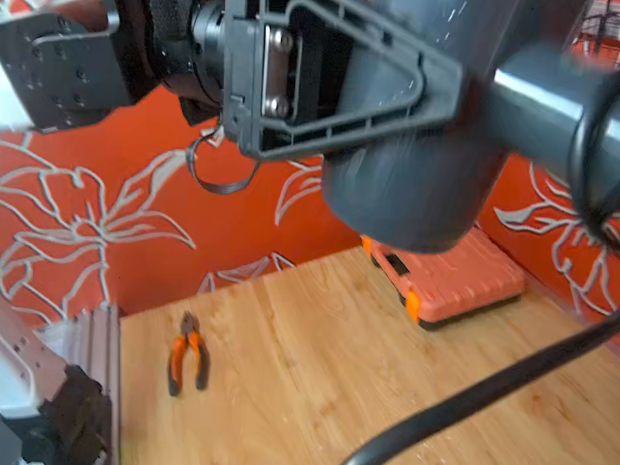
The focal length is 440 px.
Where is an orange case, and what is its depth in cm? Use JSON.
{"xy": [447, 284], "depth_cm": 70.3}
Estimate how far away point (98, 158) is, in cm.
68.2
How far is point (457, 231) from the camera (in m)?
0.18
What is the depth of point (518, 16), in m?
0.13
